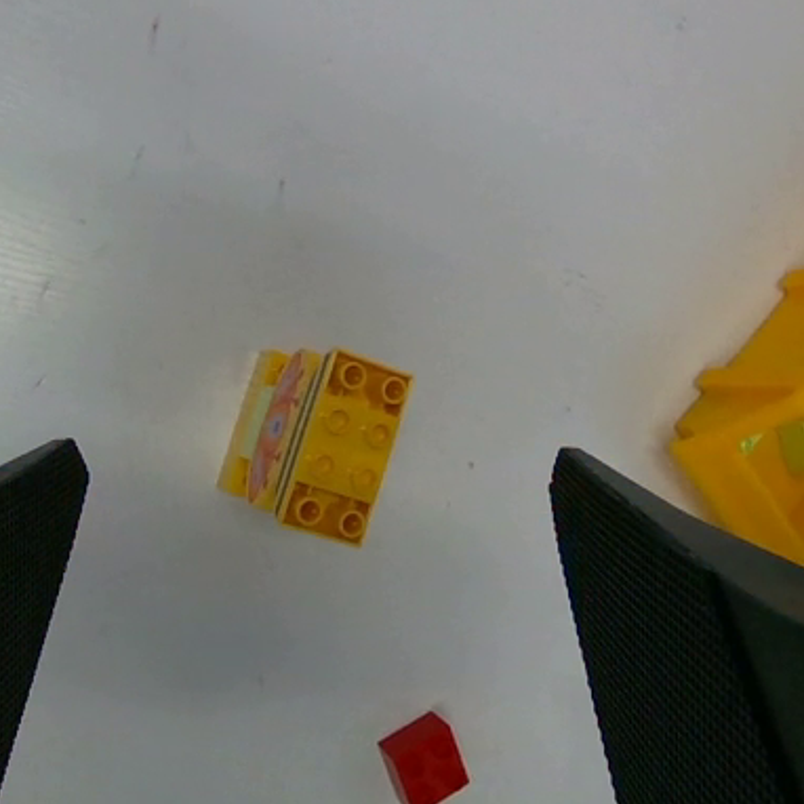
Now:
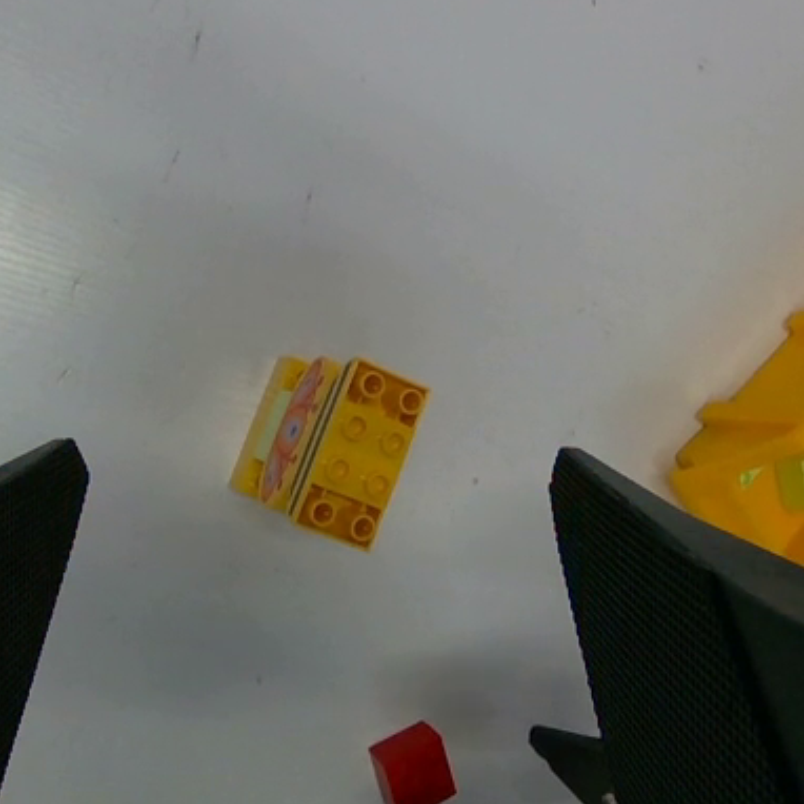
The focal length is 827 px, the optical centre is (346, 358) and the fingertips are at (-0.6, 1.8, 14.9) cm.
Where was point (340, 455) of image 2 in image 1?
[324, 450]
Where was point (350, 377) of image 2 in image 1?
[329, 369]
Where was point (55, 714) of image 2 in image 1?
[53, 715]
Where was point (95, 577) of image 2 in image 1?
[89, 582]
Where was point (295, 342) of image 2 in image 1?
[275, 334]
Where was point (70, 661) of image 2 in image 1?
[67, 663]
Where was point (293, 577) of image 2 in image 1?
[285, 576]
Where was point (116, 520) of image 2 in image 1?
[106, 525]
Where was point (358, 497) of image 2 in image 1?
[346, 492]
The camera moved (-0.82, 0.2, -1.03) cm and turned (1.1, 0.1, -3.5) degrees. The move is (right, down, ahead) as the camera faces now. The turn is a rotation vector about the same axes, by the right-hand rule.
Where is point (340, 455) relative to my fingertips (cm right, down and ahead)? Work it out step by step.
In image 1: (324, 450)
Lens distortion: small
With the camera's turn undone = (324, 450) rotated by (-1.1, -0.1, 3.5) degrees = (316, 465)
Shift in x = 316 − 340 = -24 px
Pixels from centre = 316 − 346 = -30 px
Depth = (focal length × move right − pixels from centre × move ahead) / shift = (827 × (-0.82) − (-30) × (-1.03)) / (-24) = (-678.14 − 30.9) / (-24) = -709.04 / (-24) = 29.5 cm
Right of the camera = (x − centre x) × depth / focal length = (340 − 346) × 29.5 / 827 = -0.2 cm
Down from the camera = (y − centre y) × depth / focal length = (455 − 358) × 29.5 / 827 = 3.5 cm
Offset = (right, down, depth) − fingertips = (-0.2, 3.5, 29.5) − (-0.6, 1.8, 14.9) = (0.4, 1.7, 14.6) cm
Would the fingertips close on that exact spot? no
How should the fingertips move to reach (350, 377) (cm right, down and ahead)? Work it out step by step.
In image 1: (329, 369)
Lens distortion: small
With the camera's turn undone = (329, 369) rotated by (-1.1, -0.1, 3.5) degrees = (326, 384)
Shift in x = 326 − 350 = -24 px
Pixels from centre = 326 − 346 = -20 px
Depth = (focal length × move right − pixels from centre × move ahead) / shift = (827 × (-0.82) − (-20) × (-1.03)) / (-24) = (-678.14 − 20.6) / (-24) = -698.74 / (-24) = 29.1 cm
Right of the camera = (x − centre x) × depth / focal length = (350 − 346) × 29.1 / 827 = 0.1 cm
Down from the camera = (y − centre y) × depth / focal length = (377 − 358) × 29.1 / 827 = 0.7 cm
Offset = (right, down, depth) − fingertips = (0.1, 0.7, 29.1) − (-0.6, 1.8, 14.9) = (0.7, -1.1, 14.2) cm
Would the fingertips close on that exact spot? no
